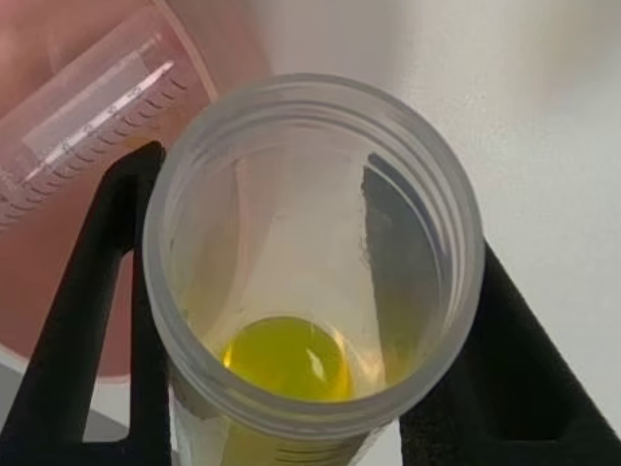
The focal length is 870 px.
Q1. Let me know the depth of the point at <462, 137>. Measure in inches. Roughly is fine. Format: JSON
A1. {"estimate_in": 10}

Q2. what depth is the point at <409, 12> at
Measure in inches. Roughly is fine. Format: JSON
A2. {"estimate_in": 10}

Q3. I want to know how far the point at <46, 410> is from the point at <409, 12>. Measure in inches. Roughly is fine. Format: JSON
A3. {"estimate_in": 8}

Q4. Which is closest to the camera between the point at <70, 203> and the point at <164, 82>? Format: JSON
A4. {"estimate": "point at <164, 82>"}

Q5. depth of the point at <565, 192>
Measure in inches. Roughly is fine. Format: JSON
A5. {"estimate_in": 10}

